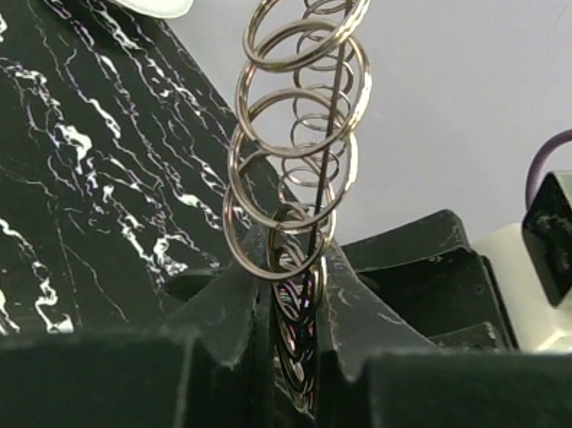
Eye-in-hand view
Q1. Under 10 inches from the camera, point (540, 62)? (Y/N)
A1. N.

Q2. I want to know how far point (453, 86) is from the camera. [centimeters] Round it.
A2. About 71 centimeters.

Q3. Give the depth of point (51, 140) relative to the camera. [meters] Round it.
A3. About 0.56 meters.

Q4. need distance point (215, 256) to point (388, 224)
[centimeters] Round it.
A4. About 30 centimeters.

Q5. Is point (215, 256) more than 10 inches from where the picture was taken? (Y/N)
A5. Y.

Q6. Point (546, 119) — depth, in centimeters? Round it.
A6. About 68 centimeters.

